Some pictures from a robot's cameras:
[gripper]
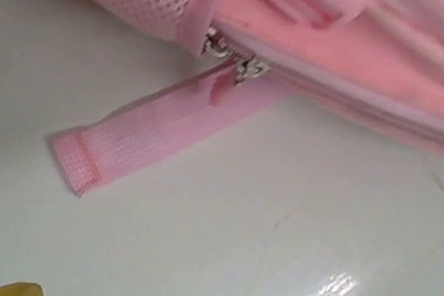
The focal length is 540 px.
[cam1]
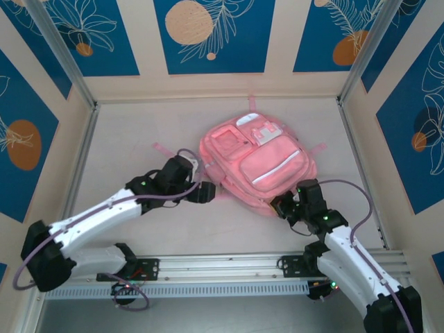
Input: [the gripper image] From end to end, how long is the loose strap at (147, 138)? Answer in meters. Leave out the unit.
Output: 0.107
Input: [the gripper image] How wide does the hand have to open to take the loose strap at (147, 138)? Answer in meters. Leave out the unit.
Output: 0.029
